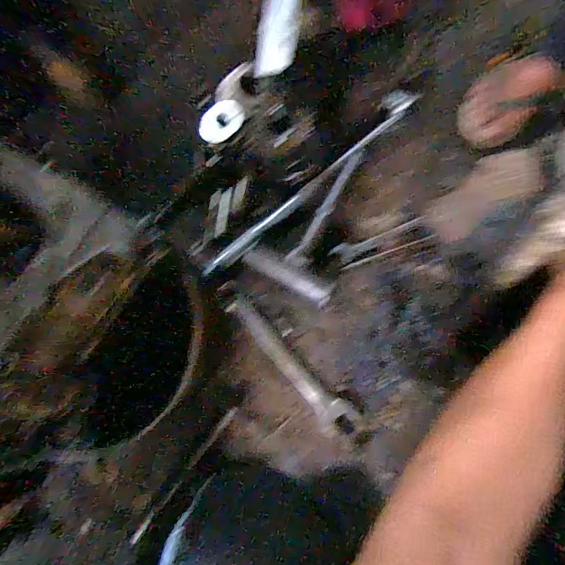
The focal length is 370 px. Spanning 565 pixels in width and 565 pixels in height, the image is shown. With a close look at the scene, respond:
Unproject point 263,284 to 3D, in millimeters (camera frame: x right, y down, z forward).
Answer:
(-31, 3, 606)

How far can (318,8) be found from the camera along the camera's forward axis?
1.891 feet

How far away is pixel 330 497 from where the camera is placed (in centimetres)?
54.7

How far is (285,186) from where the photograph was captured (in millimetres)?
605

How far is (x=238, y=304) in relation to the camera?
603mm

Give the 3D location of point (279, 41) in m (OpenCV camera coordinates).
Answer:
(-0.004, -0.317, 0.483)

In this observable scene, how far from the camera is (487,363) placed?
30.7cm

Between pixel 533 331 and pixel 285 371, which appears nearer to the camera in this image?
pixel 533 331

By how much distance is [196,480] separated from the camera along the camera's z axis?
20.74 inches

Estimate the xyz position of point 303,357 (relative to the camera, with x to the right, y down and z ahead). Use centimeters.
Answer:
(3.5, 12.0, 59.2)

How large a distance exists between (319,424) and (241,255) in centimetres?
29.6

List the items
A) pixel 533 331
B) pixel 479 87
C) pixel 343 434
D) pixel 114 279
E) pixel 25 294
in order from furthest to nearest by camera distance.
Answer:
pixel 479 87 > pixel 343 434 > pixel 114 279 > pixel 533 331 > pixel 25 294

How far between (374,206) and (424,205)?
0.262 ft

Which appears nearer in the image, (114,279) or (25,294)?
(25,294)

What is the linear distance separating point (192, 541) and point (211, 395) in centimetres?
19.1

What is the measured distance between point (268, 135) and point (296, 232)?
0.160 meters

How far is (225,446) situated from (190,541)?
125mm

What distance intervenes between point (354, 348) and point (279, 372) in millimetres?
127

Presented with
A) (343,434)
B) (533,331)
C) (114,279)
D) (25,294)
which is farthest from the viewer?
(343,434)

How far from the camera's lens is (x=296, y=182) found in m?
0.604

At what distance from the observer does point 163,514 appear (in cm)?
49.4

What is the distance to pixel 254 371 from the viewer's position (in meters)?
0.590

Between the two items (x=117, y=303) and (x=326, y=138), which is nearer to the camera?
(x=117, y=303)
